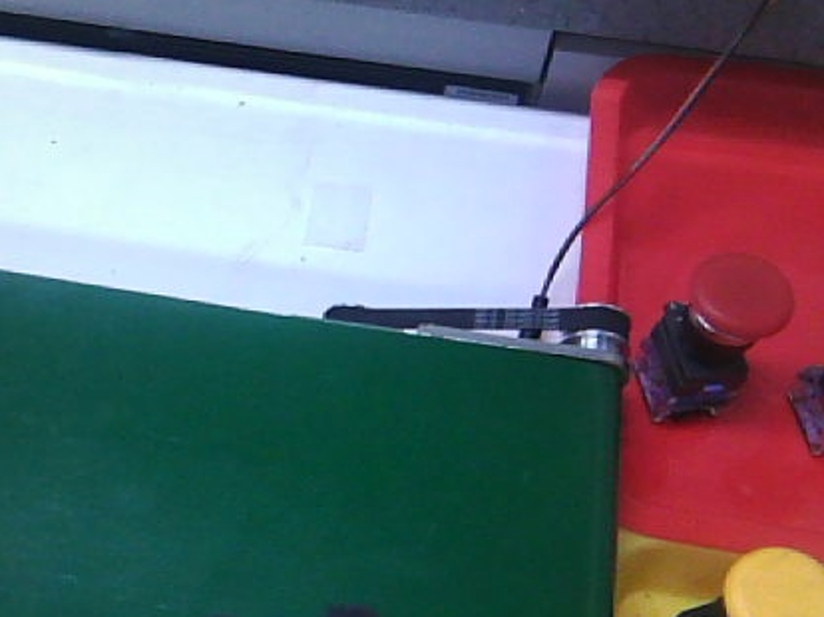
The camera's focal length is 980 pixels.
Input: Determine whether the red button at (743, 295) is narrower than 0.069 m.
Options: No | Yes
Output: Yes
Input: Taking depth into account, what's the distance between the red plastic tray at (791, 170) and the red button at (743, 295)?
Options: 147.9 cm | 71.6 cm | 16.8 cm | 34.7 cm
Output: 16.8 cm
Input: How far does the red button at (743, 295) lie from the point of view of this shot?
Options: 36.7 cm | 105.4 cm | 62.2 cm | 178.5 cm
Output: 36.7 cm
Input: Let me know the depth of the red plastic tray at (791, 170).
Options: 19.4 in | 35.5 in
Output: 19.4 in
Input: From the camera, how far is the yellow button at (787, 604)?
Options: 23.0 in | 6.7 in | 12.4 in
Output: 12.4 in
